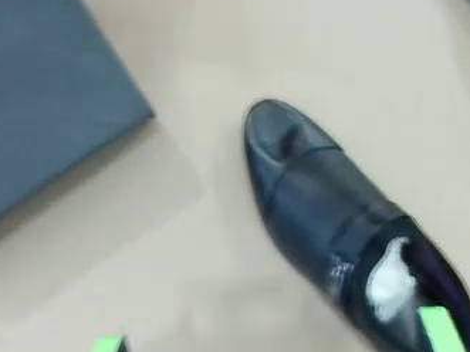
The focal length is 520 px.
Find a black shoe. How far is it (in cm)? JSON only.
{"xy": [328, 217], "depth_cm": 38.2}
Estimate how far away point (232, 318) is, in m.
0.420
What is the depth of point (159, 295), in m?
0.420
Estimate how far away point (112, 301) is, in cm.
41.5
